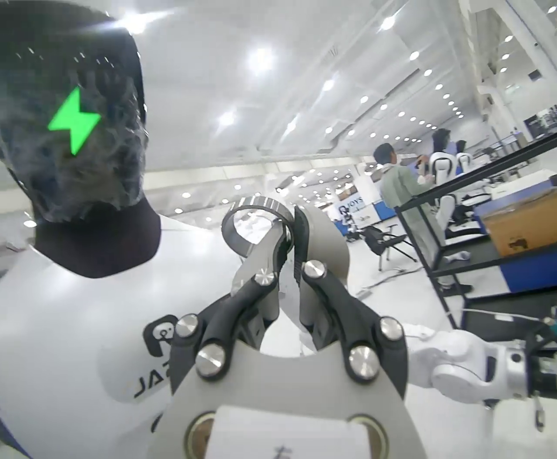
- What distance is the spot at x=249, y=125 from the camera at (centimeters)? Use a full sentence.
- Along the camera's viewing axis, the spot at x=249, y=125 is 449.2 centimeters out.
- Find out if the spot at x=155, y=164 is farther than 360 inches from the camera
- No
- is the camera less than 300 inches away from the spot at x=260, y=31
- Yes
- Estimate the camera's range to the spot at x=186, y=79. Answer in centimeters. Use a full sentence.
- The spot at x=186, y=79 is at a depth of 306.9 centimeters.
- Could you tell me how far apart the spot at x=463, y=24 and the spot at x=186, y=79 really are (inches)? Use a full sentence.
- A string stretched from the spot at x=463, y=24 to the spot at x=186, y=79 would measure 210.7 inches.
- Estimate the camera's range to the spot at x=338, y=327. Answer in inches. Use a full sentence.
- The depth of the spot at x=338, y=327 is 2.7 inches.
